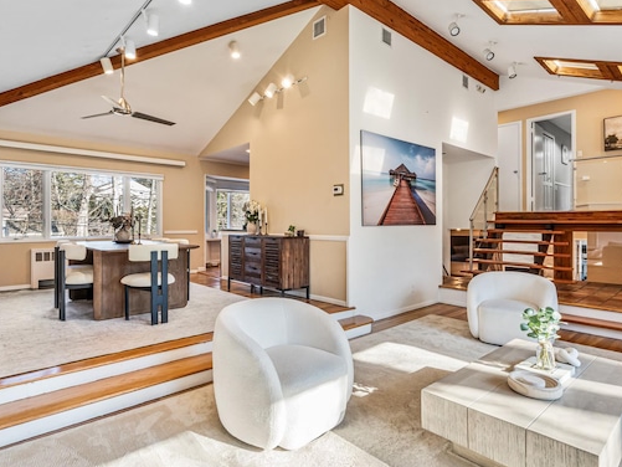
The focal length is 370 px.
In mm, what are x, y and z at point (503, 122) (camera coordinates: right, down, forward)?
(4126, -2385, 7954)

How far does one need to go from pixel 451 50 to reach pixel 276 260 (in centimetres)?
447

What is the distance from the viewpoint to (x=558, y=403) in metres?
1.94

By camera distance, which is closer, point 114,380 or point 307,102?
point 114,380

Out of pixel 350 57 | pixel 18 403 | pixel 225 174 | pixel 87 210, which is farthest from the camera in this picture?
pixel 225 174

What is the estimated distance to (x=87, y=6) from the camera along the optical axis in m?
3.44

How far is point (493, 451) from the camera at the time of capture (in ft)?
5.93

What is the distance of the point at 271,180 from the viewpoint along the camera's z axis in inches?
234

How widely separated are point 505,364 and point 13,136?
25.2 feet

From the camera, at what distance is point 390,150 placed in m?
5.12

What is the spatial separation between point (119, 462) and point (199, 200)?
677 cm

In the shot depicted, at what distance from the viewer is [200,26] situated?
15.1ft

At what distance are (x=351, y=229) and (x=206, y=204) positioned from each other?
18.9ft

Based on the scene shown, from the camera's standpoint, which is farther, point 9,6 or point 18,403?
point 9,6

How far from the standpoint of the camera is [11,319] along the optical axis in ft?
13.4

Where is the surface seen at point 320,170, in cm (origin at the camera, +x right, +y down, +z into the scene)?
(14, -86, 506)

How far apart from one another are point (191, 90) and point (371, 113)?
3.22 metres

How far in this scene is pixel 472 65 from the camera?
6.55m

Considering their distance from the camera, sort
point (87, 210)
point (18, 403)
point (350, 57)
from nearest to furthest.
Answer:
1. point (18, 403)
2. point (350, 57)
3. point (87, 210)

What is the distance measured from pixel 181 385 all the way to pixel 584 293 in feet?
18.5

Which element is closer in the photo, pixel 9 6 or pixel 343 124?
pixel 9 6

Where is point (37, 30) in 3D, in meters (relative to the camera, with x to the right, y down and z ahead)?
(-2.69, -2.00, 3.64)

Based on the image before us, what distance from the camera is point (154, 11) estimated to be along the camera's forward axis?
377cm
